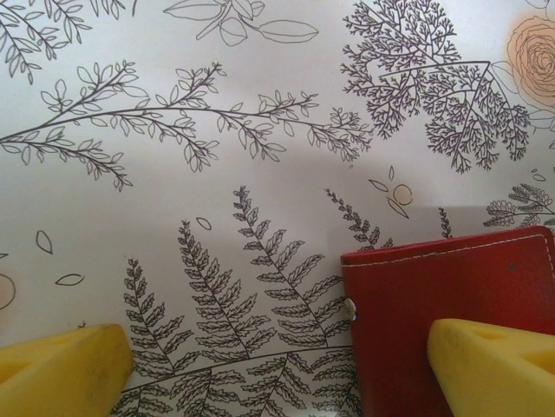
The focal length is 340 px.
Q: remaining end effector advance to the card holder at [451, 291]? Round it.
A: 1cm
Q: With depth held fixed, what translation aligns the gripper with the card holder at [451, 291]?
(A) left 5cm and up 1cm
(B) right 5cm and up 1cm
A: (B) right 5cm and up 1cm
